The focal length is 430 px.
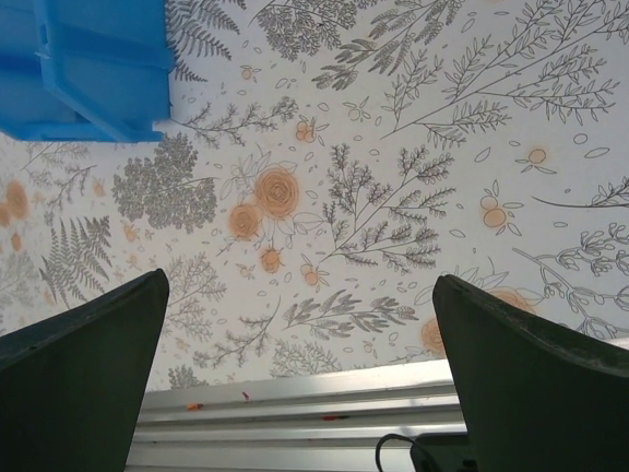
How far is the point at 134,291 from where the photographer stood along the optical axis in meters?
0.121

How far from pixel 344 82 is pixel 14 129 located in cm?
29.6

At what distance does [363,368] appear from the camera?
0.330m

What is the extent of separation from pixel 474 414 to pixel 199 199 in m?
0.300

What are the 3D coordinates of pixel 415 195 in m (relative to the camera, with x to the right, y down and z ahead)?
(0.066, -0.027, 0.284)

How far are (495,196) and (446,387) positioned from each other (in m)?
0.137

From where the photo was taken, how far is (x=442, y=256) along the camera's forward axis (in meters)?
0.285

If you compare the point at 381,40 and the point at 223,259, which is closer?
the point at 381,40

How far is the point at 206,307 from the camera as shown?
15.40 inches

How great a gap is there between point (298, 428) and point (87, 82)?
1.040 feet

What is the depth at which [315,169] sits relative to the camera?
1.029 feet

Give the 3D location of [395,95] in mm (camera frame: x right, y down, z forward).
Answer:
(52, -91, 276)

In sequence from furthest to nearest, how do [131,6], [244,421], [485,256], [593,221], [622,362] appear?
[244,421], [131,6], [485,256], [593,221], [622,362]

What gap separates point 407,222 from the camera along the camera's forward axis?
0.952ft

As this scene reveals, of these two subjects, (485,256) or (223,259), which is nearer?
(485,256)

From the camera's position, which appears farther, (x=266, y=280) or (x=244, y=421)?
(x=244, y=421)

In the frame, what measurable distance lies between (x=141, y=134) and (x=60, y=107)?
13.3 cm

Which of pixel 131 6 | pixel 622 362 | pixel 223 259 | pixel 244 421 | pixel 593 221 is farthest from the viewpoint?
pixel 244 421

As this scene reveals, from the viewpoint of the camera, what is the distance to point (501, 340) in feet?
0.332

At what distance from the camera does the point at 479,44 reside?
0.814 ft

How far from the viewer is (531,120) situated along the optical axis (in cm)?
24.5

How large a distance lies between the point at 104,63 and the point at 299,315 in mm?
235

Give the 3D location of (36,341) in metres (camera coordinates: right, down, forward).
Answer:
(-0.055, 0.021, 0.083)
